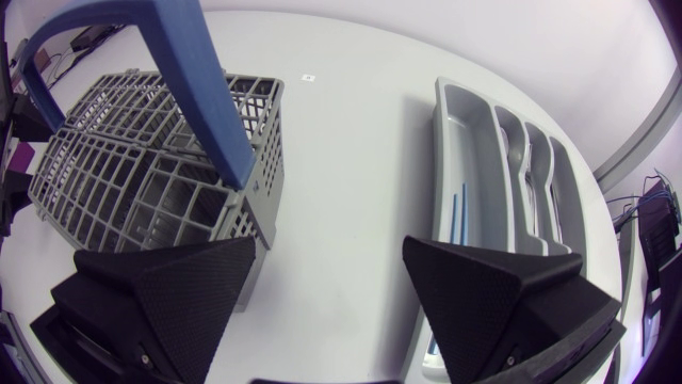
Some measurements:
farther from viewpoint the surface at x=293, y=9 vs the surface at x=398, y=257: surface at x=293, y=9
the grey drawer organizer at pixel x=501, y=160 distance to camera (inches): 9.1
the surface at x=403, y=62 camera depth (inches): 15.8
the surface at x=280, y=304 rearward offset from the surface at x=439, y=255 (inches): 4.5
the surface at x=224, y=12 z distance from camera (inches): 19.1
spatial distance the surface at x=403, y=62 to the grey drawer organizer at pixel x=501, y=160 (inches): 10.6
depth reading for the surface at x=172, y=105 (inches): 5.5
